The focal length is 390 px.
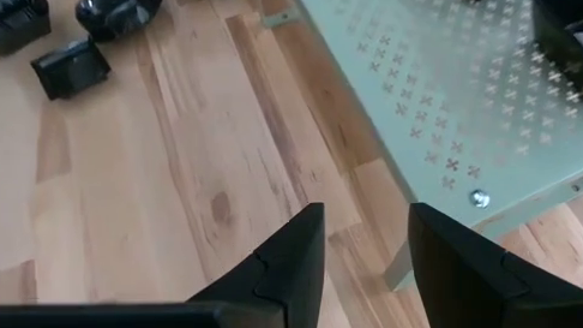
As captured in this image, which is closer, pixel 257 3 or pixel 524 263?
pixel 524 263

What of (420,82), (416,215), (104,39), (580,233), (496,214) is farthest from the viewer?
(104,39)

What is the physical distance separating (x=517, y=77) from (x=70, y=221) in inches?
14.51

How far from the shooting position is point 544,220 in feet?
1.06

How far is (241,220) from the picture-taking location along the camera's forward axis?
13.67 inches

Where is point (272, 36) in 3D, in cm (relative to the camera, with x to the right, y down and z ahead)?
(-2.0, -14.4, 43.7)

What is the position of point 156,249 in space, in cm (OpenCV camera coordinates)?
(-11.2, 7.1, 34.2)

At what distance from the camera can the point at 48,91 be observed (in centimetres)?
40.5

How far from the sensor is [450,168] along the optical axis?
19.0cm

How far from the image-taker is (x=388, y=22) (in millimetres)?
235

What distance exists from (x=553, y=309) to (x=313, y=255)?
4.5cm

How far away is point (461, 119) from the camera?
7.94 inches

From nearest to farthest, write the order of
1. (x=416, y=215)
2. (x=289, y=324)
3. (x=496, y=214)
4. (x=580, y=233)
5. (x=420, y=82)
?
(x=289, y=324) → (x=416, y=215) → (x=496, y=214) → (x=420, y=82) → (x=580, y=233)

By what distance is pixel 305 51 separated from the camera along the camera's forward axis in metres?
0.42

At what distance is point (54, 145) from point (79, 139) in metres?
0.02

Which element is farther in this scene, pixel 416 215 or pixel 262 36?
pixel 262 36

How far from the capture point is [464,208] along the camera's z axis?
18.0 centimetres

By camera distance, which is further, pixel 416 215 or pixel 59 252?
pixel 59 252

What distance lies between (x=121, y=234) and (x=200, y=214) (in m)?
0.07

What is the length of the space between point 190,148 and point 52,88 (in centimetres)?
15.4

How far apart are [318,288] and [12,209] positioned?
37.3 centimetres

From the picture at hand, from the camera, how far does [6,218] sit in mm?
365

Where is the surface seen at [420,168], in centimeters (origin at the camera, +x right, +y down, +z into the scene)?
(6.6, 0.2, 19.1)
